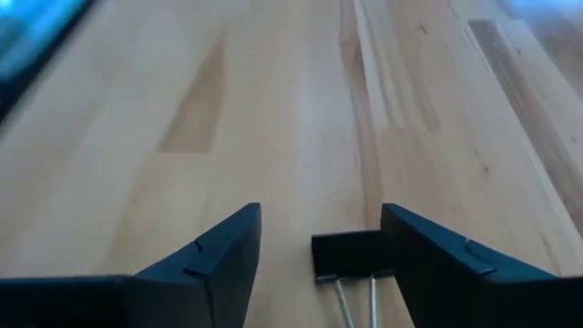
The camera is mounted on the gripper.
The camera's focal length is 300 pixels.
Prompt: How much must you move, and which ways, to put your fingers on the small black metal binder clip at x=351, y=255? Use millimeters. A rough figure will do. Answer in JSON. Count right and up and forward as positive.
Response: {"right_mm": 12, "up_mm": -23, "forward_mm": 7}

